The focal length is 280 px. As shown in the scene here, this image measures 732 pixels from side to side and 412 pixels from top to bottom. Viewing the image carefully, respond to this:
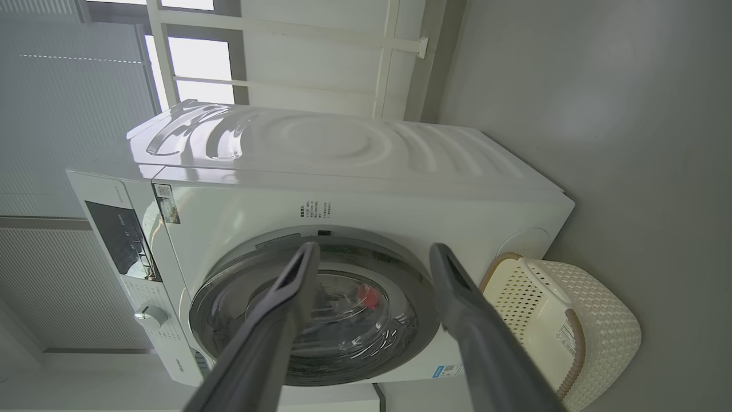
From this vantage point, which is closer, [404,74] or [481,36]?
[481,36]

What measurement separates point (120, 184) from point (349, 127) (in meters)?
0.49

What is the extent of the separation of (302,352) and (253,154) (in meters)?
0.47

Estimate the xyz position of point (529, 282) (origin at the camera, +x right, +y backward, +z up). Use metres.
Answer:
(0.340, -0.570, -0.110)

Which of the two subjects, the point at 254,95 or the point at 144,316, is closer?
the point at 144,316

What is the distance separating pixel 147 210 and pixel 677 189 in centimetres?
75.5

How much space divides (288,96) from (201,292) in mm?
1105

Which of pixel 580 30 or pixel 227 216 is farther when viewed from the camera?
pixel 580 30

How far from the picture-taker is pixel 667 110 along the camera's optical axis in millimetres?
376

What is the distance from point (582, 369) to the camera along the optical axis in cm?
36.4

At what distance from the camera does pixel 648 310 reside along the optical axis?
39.8cm

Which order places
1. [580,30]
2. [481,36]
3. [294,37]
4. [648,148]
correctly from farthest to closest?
[294,37]
[481,36]
[580,30]
[648,148]

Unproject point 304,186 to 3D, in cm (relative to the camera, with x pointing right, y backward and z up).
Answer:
(-9.2, -43.5, 6.5)

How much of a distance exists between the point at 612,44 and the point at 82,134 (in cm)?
230.6

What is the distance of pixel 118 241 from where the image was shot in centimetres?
44.9

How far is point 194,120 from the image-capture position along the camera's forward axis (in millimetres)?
607

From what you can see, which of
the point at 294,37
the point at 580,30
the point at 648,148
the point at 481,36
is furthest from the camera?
the point at 294,37

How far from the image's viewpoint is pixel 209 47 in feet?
3.88

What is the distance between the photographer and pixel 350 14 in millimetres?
1138

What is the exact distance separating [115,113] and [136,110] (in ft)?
0.40

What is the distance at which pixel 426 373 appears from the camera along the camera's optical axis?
2.591 feet

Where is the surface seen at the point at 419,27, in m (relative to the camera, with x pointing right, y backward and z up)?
(0.244, -1.210, 0.881)

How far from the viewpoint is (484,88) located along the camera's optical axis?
2.766 ft
